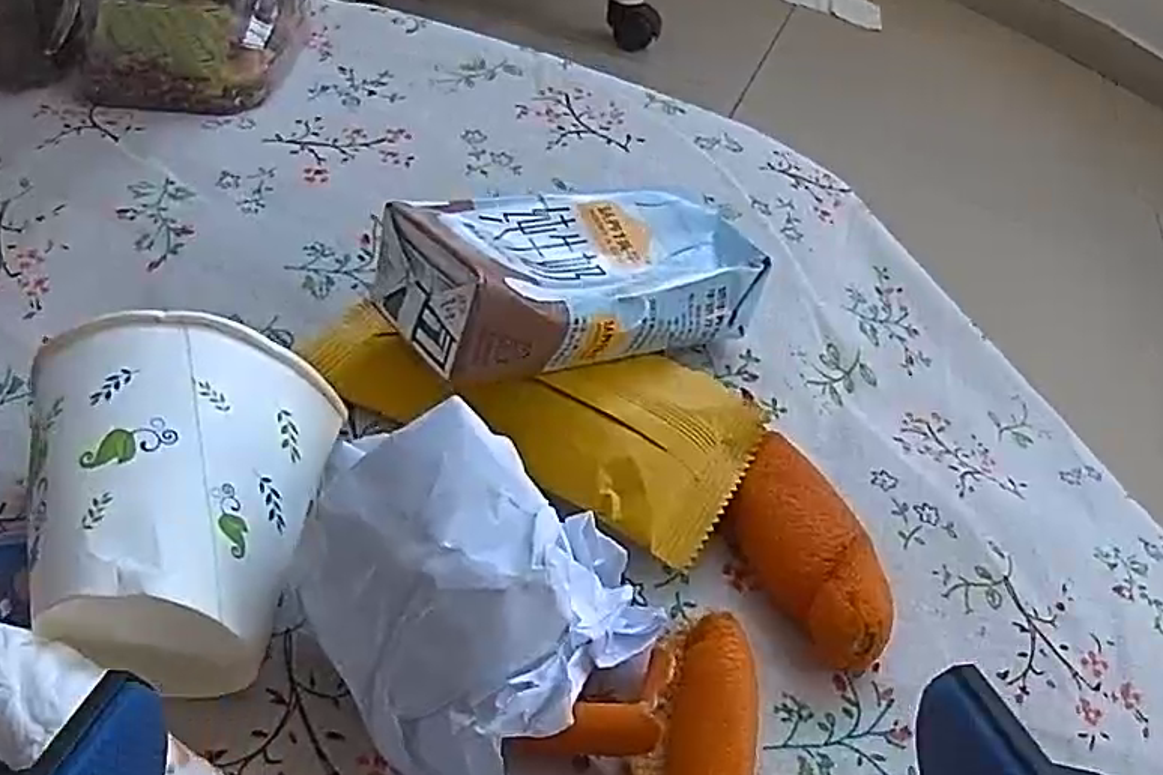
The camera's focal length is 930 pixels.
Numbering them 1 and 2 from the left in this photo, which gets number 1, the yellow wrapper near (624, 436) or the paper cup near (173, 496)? the paper cup
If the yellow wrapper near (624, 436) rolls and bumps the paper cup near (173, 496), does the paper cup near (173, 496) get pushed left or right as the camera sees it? left
